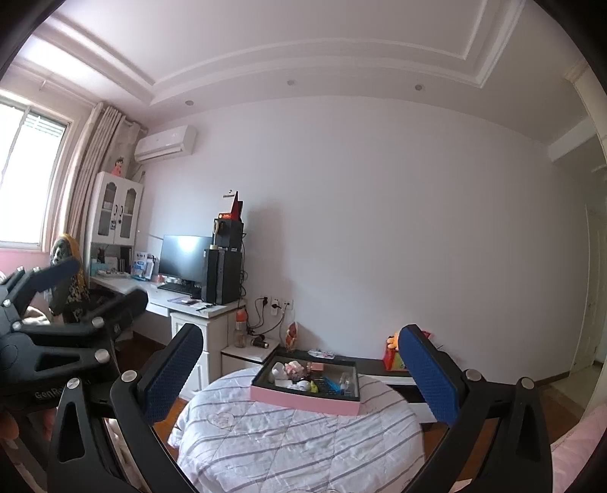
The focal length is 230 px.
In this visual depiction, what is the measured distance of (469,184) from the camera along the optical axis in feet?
4.792

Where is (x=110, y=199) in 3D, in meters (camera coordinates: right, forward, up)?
(-1.847, 1.698, 0.593)

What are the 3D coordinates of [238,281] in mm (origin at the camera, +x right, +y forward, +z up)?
(-442, 1679, -159)

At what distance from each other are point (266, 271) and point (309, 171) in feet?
2.753

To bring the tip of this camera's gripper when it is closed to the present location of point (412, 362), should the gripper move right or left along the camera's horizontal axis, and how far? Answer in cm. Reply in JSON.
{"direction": "right", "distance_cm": 5.5}

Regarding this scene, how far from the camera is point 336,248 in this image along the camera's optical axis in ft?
5.411

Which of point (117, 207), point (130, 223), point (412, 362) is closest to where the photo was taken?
point (412, 362)

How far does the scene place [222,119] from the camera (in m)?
1.936

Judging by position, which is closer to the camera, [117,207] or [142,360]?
[142,360]

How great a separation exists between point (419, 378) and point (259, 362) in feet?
4.614

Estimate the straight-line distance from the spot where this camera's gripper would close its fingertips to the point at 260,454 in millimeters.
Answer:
384

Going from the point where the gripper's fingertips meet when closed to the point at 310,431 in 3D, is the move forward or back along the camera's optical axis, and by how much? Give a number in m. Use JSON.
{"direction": "forward", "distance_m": 0.281}

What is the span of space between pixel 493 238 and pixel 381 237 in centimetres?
100.4

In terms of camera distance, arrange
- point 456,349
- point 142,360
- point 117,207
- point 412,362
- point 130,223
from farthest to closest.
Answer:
1. point 130,223
2. point 117,207
3. point 142,360
4. point 456,349
5. point 412,362

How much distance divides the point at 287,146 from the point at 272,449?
6.352ft

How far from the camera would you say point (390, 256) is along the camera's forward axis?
1572 mm

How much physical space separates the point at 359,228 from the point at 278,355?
1.157 metres

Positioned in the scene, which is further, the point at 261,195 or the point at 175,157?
the point at 175,157

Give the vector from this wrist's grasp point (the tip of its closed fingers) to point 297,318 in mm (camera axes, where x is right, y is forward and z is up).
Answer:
(-6, 1546, -390)

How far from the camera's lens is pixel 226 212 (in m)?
1.561

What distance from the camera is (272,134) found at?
1809mm

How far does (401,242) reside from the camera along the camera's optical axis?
1560 mm

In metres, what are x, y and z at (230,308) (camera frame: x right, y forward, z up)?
(-0.454, 1.503, -0.326)

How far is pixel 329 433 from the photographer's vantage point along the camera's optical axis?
404 millimetres

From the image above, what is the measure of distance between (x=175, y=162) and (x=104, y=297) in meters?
1.523

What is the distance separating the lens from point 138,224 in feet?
6.856

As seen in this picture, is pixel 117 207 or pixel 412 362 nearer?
pixel 412 362
